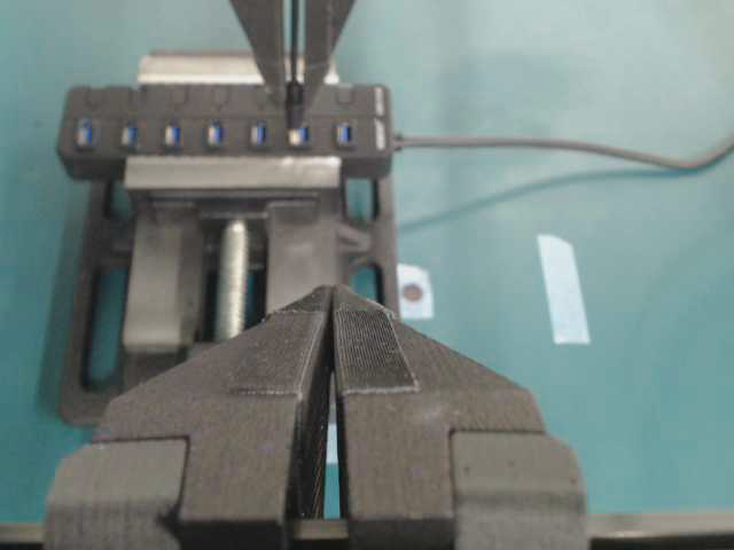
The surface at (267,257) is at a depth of 35cm.
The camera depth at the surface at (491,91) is 44cm.
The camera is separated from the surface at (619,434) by 34cm.
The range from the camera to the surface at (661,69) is 45cm.
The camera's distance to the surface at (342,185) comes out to 38cm.
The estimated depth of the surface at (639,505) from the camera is 33cm.
